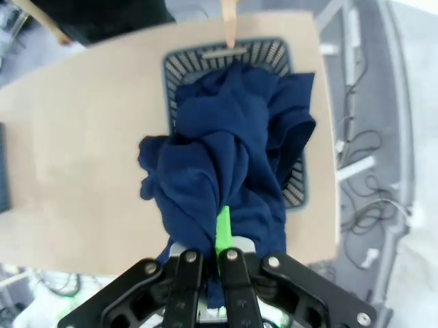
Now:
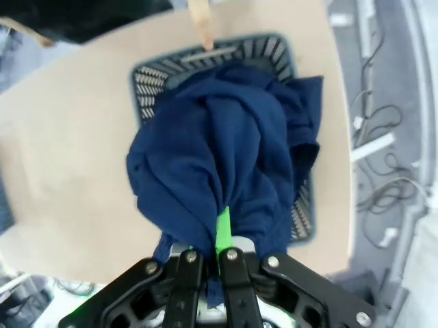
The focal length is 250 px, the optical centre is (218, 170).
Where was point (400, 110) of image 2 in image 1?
[380, 135]
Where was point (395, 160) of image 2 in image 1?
[375, 182]
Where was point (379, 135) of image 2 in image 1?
[360, 158]
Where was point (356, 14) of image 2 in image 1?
[342, 44]
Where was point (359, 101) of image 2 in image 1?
[342, 126]
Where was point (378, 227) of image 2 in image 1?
[360, 248]
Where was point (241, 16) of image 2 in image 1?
[248, 31]
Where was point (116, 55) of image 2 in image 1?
[140, 52]
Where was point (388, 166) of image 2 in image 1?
[369, 188]
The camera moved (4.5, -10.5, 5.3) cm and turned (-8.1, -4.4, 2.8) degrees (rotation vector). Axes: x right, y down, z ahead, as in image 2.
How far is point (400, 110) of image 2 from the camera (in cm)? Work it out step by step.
Same point in image 1: (380, 135)
Lens distortion: too large to triangulate
Estimated depth ≈ 115.3 cm
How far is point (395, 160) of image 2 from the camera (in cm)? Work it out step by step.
Same point in image 1: (375, 182)
Lens distortion: too large to triangulate
Estimated depth ≈ 123.3 cm
